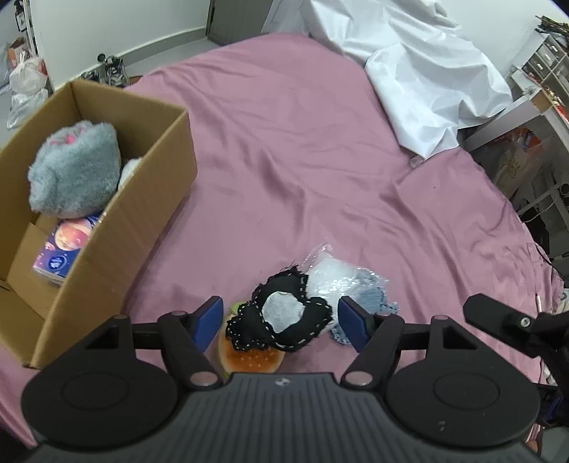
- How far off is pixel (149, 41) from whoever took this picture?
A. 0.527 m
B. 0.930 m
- B
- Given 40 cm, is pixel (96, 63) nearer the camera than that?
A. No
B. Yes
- A
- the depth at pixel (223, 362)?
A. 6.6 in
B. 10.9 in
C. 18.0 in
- A
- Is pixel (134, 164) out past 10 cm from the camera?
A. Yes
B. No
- A
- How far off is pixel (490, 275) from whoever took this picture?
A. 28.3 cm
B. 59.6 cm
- A
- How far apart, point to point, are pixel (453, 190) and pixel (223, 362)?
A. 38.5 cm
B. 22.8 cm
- A
